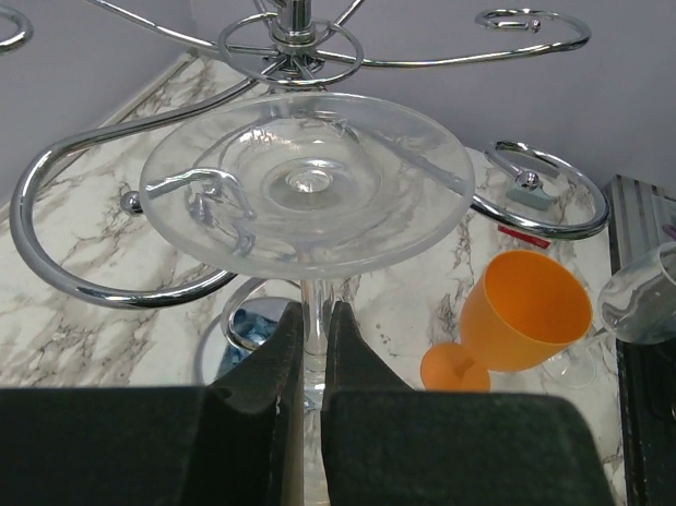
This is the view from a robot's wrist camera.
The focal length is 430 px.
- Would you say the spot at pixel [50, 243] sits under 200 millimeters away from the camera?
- no
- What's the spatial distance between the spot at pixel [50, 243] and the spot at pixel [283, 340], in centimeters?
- 47.1 centimeters
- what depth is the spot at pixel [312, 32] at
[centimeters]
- 16.6 centimeters
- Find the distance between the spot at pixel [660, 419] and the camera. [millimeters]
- 444 millimeters
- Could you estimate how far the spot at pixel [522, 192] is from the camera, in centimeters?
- 61.4 centimeters
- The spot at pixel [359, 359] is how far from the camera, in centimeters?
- 9.4 centimeters
